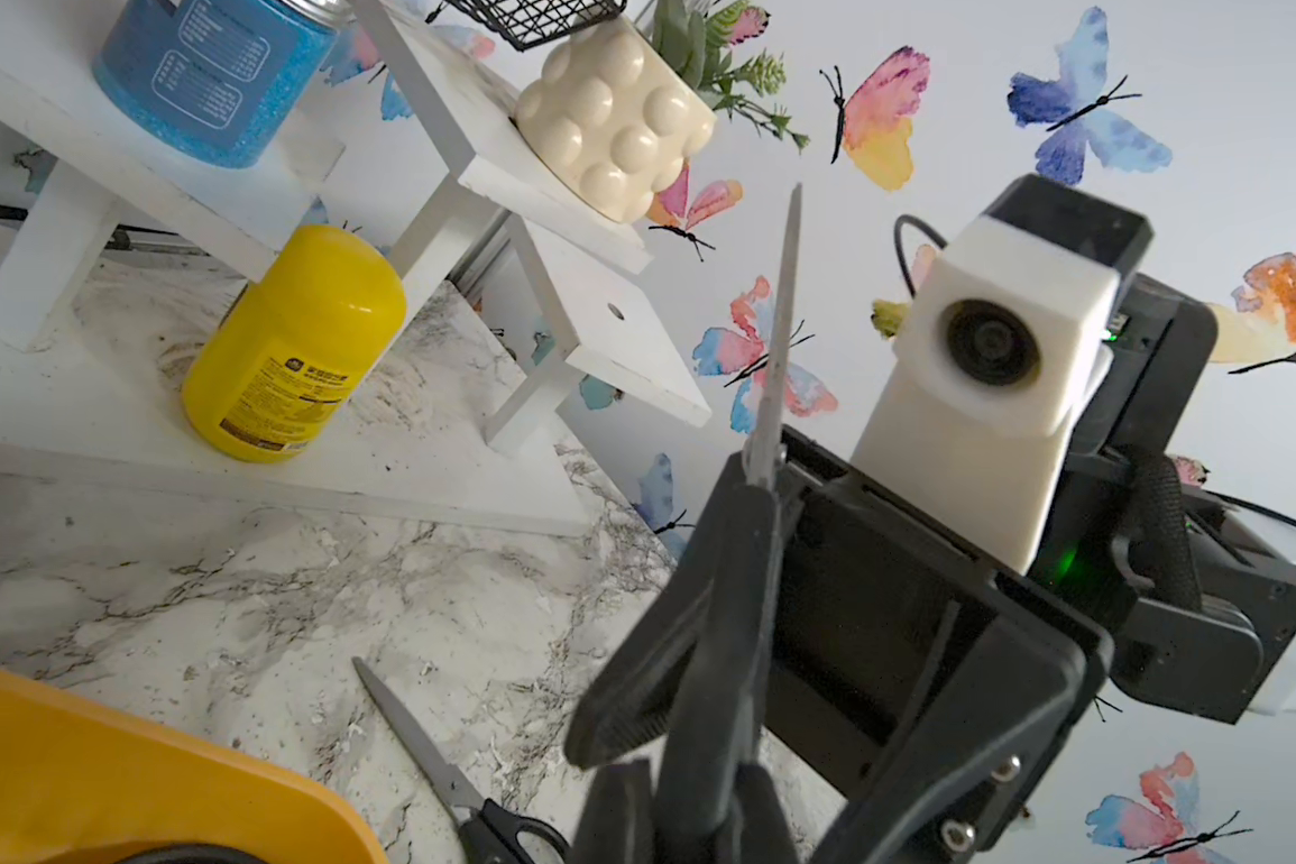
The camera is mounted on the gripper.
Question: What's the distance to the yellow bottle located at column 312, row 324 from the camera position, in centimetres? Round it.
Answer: Estimated at 38 centimetres.

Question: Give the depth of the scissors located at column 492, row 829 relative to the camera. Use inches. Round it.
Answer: Estimated at 15 inches.

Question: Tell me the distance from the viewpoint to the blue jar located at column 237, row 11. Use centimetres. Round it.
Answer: Maybe 28 centimetres.

